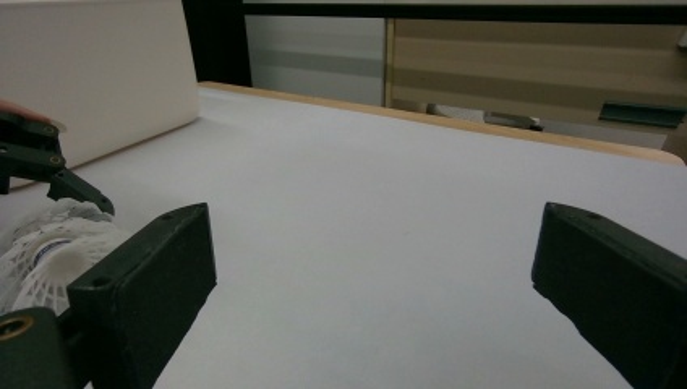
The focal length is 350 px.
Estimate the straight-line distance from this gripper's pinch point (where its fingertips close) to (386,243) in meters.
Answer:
0.132

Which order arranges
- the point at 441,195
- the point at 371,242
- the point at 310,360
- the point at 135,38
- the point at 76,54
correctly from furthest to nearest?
the point at 135,38 > the point at 76,54 > the point at 441,195 > the point at 371,242 > the point at 310,360

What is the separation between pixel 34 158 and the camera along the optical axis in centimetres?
20.5

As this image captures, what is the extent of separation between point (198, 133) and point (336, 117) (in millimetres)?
175

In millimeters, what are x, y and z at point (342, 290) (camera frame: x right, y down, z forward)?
(0, 56, 205)

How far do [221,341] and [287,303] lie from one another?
3.9cm

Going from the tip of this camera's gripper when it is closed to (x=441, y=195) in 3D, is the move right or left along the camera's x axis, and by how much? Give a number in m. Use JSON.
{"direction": "right", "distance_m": 0.073}

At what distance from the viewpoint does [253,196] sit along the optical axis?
11.74 inches

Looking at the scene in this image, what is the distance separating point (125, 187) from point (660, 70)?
1441mm

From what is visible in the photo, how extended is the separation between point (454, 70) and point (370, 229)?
131.4 centimetres

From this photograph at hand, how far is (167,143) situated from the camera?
408mm

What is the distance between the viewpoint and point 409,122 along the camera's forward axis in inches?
17.64

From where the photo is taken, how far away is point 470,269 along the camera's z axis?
217mm

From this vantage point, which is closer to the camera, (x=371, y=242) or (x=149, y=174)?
(x=371, y=242)

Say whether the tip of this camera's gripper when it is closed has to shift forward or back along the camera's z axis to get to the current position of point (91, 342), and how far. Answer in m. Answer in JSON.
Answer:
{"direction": "back", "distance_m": 0.052}

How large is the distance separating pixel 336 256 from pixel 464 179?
152 mm

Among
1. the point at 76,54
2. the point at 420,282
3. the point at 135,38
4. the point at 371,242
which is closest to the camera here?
the point at 420,282

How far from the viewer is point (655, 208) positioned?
0.268 m

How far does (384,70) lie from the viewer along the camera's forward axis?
4.935ft

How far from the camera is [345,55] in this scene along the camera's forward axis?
1547mm

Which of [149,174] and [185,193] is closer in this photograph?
[185,193]

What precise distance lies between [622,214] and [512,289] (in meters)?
0.134

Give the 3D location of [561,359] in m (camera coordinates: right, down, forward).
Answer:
(0.102, 0.077, 0.164)

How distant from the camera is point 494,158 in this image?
35.2 centimetres

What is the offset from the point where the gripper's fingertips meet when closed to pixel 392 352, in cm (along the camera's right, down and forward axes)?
(1.5, 7.0, 5.7)

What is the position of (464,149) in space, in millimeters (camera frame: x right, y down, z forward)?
(127, -46, 369)

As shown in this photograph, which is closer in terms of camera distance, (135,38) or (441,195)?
(441,195)
